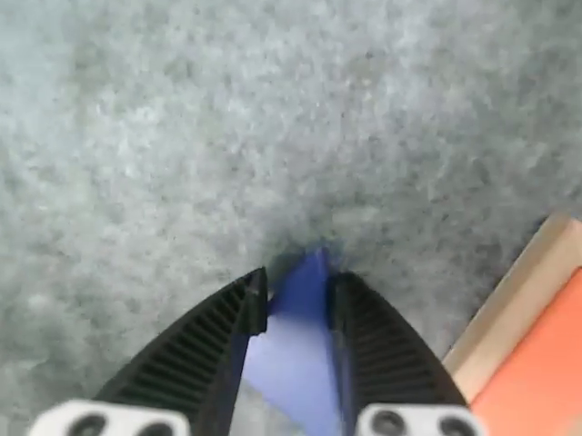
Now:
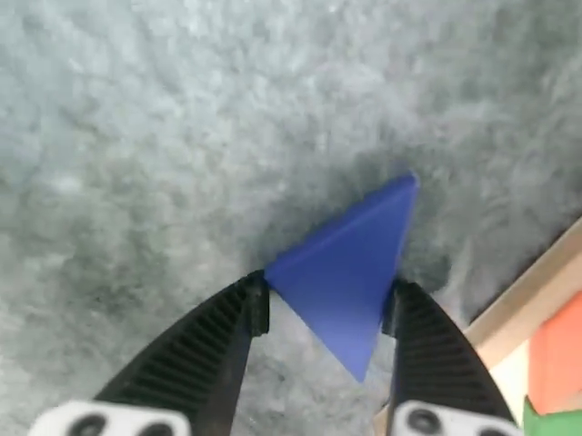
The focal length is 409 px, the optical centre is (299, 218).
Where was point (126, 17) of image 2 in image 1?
[77, 169]
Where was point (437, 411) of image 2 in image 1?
on the gripper
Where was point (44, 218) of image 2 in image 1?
[24, 328]
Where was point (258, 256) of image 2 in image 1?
hidden
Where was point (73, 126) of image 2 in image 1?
[42, 253]
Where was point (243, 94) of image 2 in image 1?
[172, 217]
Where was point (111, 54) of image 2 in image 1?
[67, 197]
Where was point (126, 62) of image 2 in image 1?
[79, 201]
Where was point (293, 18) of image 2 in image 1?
[204, 158]
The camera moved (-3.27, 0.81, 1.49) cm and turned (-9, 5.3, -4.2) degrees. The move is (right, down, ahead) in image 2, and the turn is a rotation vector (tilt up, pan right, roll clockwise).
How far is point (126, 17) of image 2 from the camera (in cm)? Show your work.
Same point in image 1: (77, 169)
Lens distortion: small
Without the rotation = (77, 169) rotated by (9, -5.3, 4.2) degrees = (23, 78)
Shift in x = 23 - 126 = -103 px
Pixels from centre = 23 - 299 = -276 px
Depth = (focal length * move right - pixels from centre * move ahead) / shift = (409 * (-3.27) - (-276) * 1.49) / (-103) = (-1337.43 - (-411.24)) / (-103) = -926.19 / (-103) = 9.0 cm
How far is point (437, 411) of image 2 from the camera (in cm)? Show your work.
Same point in image 1: it moves with the camera, so can't triangulate
Depth by eye: about 7.5 cm
